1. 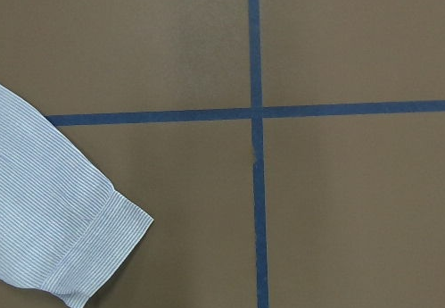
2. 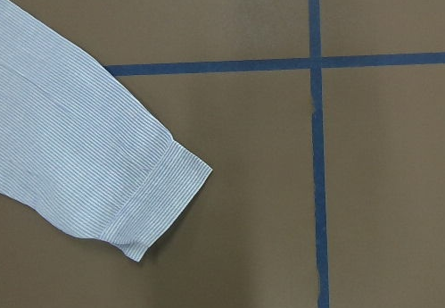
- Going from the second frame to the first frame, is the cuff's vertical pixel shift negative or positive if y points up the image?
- negative
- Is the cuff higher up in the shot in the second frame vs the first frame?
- yes
